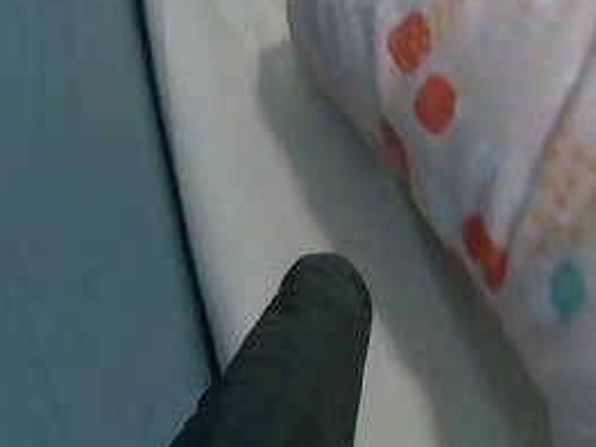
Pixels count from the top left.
> Work out how far the surface at (472, 361) is from the camera's viewpoint. (in cm)
45.3 cm
> Of the surface at (69, 135) and the surface at (248, 434), which sits deeper in the scene?
the surface at (69, 135)
> From this vantage point, how far off is the surface at (230, 232)? (in cm)
55.9 cm
> What's the distance between the surface at (230, 232) and the surface at (472, 361)? (in cm)
17.6 cm
> The surface at (46, 405) and the surface at (175, 128): distance? (in cm)
38.3 cm
